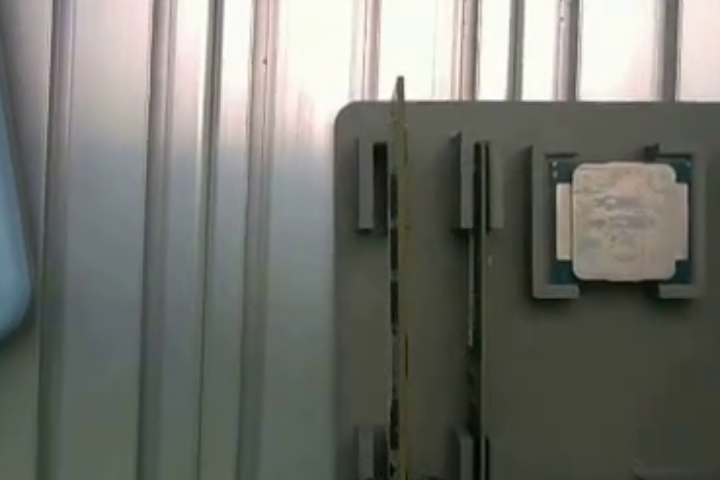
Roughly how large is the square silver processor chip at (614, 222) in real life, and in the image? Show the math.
True span ≈ 4.9 cm
Edges: (557, 222), (687, 222)
Span in pixels = 687 − 557 = 130 px
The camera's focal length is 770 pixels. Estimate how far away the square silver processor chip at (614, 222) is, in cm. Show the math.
Depth = focal length × true span / span in pixels = 770 × 4.9 / 130 = 29.0 cm
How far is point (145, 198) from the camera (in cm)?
30.2
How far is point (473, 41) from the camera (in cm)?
30.6
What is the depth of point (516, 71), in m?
0.305
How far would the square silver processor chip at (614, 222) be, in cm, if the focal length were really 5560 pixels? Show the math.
Depth = focal length × true span / span in pixels = 5560 × 4.9 / 130 = 209.6 cm
